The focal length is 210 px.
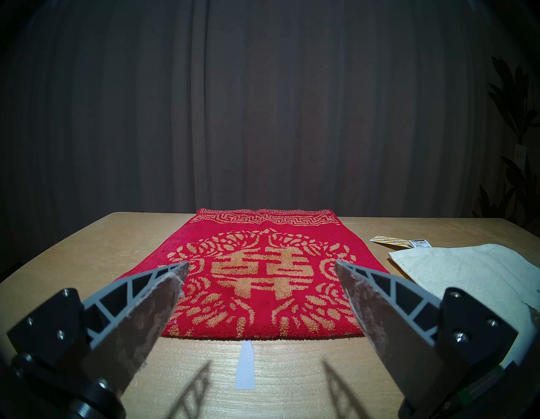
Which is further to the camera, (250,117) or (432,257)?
(250,117)

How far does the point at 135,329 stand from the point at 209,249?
0.805 feet

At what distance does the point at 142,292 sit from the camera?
2.92 inches

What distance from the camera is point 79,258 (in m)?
0.270

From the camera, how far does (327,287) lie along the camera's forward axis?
0.759ft

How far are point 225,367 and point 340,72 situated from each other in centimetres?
110.5

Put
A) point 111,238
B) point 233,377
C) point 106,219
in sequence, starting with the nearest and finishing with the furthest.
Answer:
point 233,377 → point 111,238 → point 106,219

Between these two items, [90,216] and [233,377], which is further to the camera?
[90,216]

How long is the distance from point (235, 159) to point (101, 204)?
78.2cm

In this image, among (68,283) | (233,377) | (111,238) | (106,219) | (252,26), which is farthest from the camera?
(252,26)

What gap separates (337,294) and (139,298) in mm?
202

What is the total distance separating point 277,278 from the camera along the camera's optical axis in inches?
9.53

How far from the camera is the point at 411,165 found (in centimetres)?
97.3

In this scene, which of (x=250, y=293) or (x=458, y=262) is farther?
(x=458, y=262)

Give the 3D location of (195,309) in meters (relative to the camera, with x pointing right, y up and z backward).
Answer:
(-0.069, -0.098, -0.191)

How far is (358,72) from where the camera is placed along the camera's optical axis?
2.842 feet

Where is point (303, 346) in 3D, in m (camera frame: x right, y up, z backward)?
(0.032, -0.120, -0.166)

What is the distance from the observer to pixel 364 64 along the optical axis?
2.804 ft

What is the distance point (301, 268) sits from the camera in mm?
264

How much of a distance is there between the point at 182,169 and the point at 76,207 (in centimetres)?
71.4

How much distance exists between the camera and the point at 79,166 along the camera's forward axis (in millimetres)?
956

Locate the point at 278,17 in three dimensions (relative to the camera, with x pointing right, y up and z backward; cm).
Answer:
(5.8, 87.0, -80.9)

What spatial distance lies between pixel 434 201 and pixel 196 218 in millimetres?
1230
